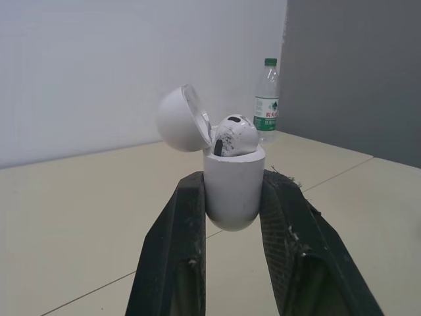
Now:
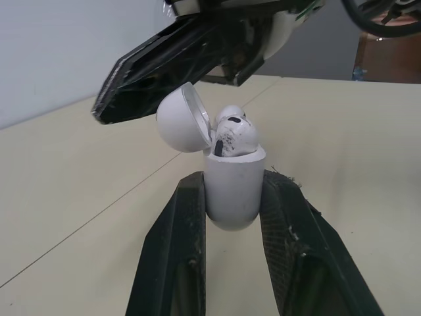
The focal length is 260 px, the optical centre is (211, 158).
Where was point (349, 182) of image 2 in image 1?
out of view
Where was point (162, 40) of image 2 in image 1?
moved
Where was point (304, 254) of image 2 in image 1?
on the gripper
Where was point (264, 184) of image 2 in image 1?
on the gripper
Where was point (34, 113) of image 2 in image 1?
[140, 142]
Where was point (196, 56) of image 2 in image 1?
moved
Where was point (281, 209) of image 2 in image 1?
on the gripper
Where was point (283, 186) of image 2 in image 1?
on the gripper
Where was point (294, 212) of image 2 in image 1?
on the gripper
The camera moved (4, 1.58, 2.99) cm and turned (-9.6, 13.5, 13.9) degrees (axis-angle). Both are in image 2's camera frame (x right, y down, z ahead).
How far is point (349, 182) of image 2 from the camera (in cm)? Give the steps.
In image 1: out of view, so can't triangulate
Estimated depth ≈ 28.0 cm
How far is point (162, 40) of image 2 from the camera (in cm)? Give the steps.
In image 1: it moved, so can't triangulate
Estimated depth ≈ 11.0 cm
